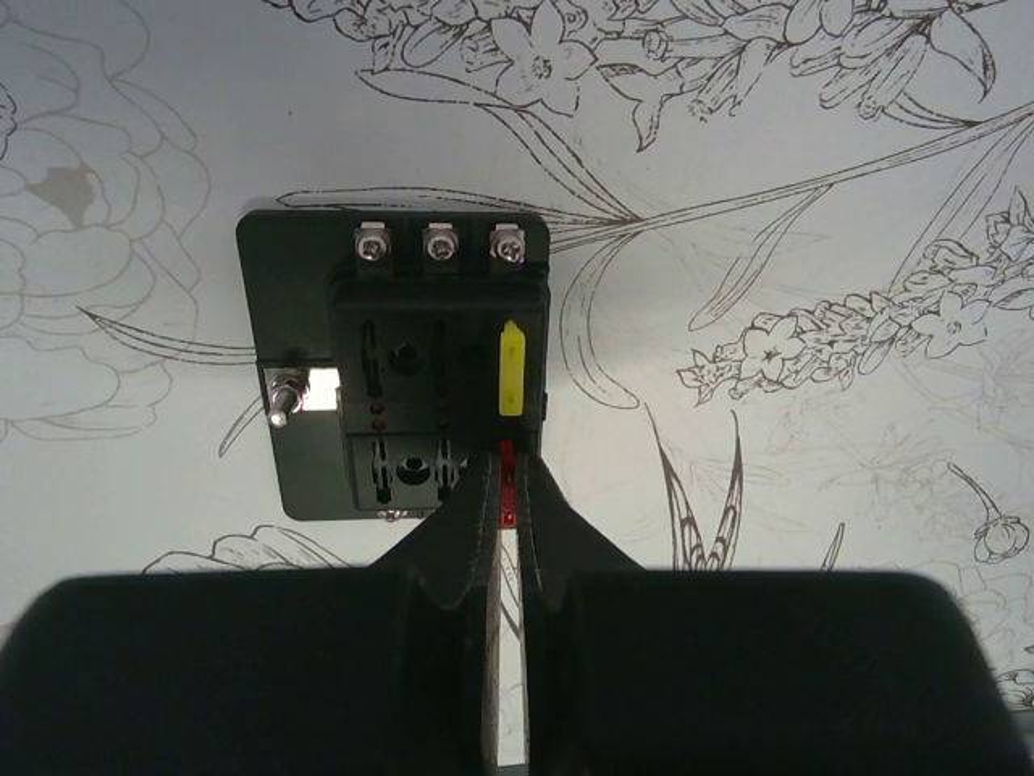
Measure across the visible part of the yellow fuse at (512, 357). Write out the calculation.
Physical size ≈ 2.2 cm
Endpoints: (512, 320), (512, 416)
Size in the image = 416 - 320 = 96 px
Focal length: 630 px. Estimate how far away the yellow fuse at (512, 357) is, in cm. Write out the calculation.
Depth = focal length × physical size / size in the image = 630 × 2.2 / 96 = 14.4 cm
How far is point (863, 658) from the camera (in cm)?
3.1
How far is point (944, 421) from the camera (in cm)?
18.8
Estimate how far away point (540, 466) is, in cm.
13.3
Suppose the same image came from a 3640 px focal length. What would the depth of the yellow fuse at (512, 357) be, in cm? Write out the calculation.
Depth = focal length × physical size / size in the image = 3640 × 2.2 / 96 = 83.4 cm
